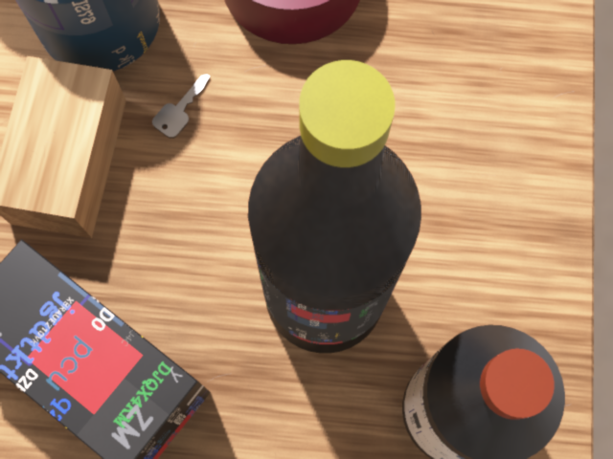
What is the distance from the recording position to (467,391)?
414mm

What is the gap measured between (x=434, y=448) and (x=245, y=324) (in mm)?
145

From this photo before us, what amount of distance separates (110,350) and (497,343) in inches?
8.24

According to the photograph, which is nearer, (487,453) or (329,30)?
(487,453)

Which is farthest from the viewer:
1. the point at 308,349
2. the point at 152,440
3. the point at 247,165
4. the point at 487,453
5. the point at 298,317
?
the point at 247,165

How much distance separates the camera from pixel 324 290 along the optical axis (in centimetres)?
37.6

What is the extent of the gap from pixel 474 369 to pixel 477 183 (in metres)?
0.201

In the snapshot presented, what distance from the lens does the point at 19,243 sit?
0.505 metres

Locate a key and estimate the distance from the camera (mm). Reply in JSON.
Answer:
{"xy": [177, 113], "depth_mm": 597}

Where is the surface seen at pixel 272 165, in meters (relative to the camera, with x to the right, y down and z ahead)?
(-0.014, -0.027, 0.375)

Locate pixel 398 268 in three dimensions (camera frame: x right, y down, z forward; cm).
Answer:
(4.0, 1.7, 38.1)

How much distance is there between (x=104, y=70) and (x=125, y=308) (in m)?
0.151

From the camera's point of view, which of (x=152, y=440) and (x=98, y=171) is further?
(x=98, y=171)

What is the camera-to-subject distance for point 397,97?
23.80 inches

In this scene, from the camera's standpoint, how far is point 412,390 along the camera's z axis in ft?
1.653

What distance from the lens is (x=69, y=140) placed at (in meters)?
0.545

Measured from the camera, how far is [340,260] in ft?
1.179

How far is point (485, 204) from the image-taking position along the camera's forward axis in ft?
1.917
